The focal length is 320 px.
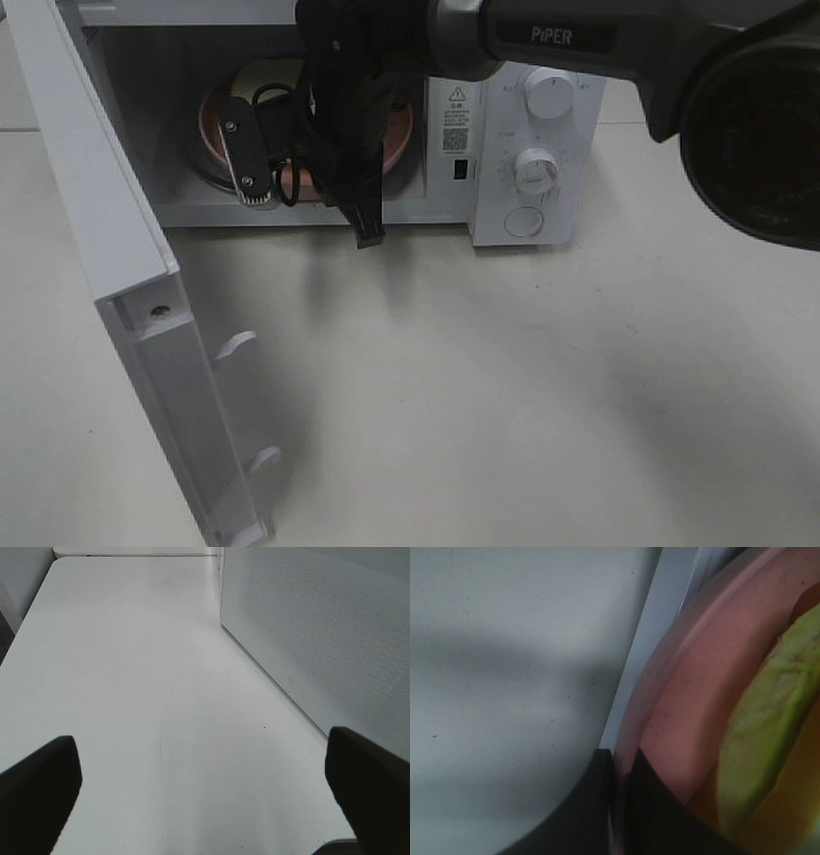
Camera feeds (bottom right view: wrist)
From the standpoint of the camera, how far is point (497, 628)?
158mm

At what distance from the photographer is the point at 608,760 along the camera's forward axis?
0.10 m

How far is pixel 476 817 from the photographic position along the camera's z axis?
183 mm

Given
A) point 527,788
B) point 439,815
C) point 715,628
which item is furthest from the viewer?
point 527,788

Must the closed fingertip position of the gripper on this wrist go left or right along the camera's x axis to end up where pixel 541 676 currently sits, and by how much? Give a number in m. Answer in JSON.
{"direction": "left", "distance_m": 0.040}

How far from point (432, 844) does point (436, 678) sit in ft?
0.31

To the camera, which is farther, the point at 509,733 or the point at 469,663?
the point at 509,733

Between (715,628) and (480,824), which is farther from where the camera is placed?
(480,824)

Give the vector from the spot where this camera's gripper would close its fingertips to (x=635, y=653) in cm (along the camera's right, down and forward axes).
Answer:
(1.1, -5.0, 5.0)

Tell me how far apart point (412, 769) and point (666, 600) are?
0.15 meters

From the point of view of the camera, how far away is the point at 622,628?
0.19 meters

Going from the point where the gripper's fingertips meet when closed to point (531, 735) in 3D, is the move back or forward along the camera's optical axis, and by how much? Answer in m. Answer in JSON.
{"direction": "forward", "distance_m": 0.064}

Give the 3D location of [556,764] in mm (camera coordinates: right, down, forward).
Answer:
(-36, 47, 197)

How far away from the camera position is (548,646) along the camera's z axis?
0.567ft

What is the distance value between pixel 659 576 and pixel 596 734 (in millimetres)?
102

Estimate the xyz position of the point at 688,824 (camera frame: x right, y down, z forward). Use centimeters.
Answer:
(1.6, 3.0, 7.1)

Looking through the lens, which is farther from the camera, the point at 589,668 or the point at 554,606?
the point at 589,668

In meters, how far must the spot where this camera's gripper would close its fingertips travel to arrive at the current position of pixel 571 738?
0.08

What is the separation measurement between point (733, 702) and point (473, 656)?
0.401 feet

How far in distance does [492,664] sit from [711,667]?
0.11 m

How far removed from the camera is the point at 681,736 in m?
0.13

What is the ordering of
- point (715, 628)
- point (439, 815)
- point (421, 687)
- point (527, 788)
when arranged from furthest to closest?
point (527, 788) → point (439, 815) → point (421, 687) → point (715, 628)

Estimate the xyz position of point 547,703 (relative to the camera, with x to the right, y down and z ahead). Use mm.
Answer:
(-38, 8, 183)

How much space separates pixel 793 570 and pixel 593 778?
0.10 meters

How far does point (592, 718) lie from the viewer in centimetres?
20.0

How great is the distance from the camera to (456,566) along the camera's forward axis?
0.14 meters

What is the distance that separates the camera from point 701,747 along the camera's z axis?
132mm
